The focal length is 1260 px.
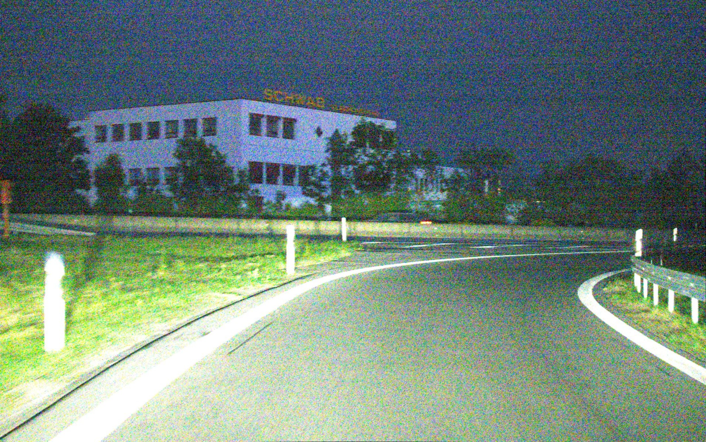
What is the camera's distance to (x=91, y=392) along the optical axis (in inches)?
391

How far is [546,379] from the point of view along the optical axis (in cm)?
1160

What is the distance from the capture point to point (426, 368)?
12.2 m

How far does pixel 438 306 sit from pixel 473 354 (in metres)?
6.52

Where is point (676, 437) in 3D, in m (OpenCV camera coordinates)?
(2.28, 1.53, 8.82)

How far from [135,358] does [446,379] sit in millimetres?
3153

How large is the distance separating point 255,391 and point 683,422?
132 inches

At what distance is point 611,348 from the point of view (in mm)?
14538

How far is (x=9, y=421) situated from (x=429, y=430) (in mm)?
2962

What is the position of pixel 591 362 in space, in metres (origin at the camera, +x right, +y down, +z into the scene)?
(2.51, 1.51, 13.14)

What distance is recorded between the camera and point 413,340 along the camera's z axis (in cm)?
1489

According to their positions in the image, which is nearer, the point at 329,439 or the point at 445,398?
the point at 329,439

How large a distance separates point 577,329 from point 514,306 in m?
3.69

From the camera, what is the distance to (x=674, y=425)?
931 cm

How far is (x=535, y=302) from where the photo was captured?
2197 cm

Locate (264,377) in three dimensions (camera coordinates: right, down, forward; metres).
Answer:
(-0.75, 1.40, 11.02)

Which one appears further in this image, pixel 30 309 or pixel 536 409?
pixel 30 309

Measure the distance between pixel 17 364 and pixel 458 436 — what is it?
4764 millimetres

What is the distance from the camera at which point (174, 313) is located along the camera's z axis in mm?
16887

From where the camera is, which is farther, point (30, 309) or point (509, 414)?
point (30, 309)

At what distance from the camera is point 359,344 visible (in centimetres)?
1409

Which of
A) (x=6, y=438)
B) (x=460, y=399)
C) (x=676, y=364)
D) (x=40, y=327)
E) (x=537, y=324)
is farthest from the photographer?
(x=537, y=324)

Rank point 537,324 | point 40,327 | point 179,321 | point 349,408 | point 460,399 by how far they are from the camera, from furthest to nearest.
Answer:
point 537,324
point 179,321
point 40,327
point 460,399
point 349,408
